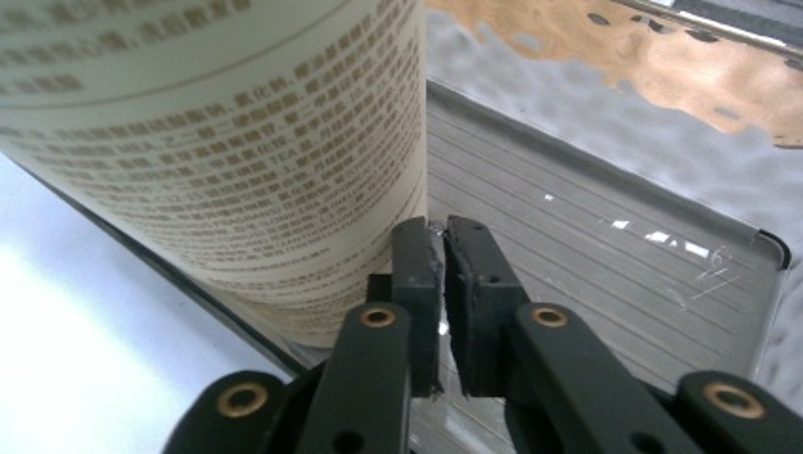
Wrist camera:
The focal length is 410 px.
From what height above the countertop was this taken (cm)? About 16.4 cm.
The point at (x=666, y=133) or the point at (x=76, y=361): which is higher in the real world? The point at (x=666, y=133).
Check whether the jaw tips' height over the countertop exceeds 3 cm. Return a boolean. True.
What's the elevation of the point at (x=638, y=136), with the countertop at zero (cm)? About 1.5 cm.
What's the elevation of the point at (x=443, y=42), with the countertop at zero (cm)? About 2.2 cm.
